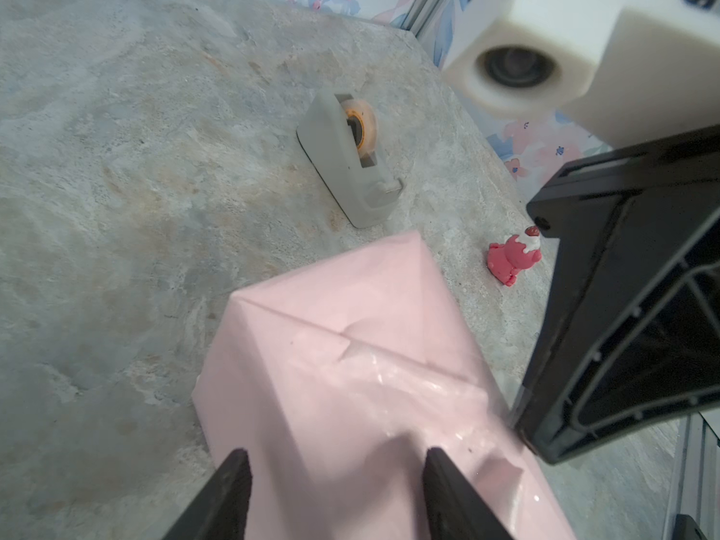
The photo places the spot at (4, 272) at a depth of 15.8 cm.
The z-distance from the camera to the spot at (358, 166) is 29.2 cm.
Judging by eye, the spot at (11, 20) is 21.7 cm from the camera.
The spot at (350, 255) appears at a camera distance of 10.7 cm.
